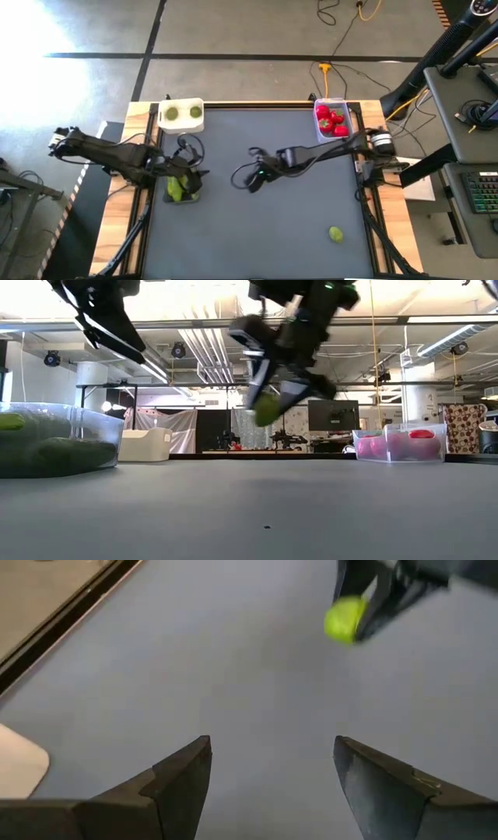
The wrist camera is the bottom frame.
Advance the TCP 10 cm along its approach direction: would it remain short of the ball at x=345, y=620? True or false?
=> True
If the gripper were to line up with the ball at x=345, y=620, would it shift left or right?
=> Right
